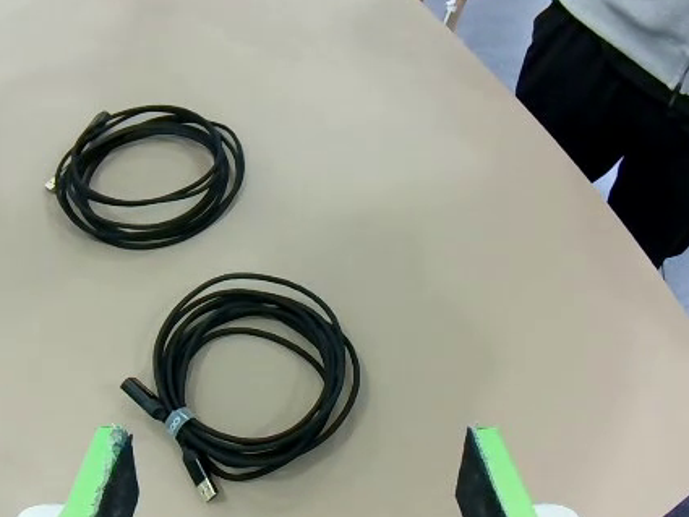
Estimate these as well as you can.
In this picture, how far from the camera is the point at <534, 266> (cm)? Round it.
47
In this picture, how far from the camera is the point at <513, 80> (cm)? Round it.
212
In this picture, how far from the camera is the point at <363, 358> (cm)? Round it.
41
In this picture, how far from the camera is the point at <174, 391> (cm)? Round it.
37
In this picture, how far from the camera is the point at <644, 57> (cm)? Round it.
66
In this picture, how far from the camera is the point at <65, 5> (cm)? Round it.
66
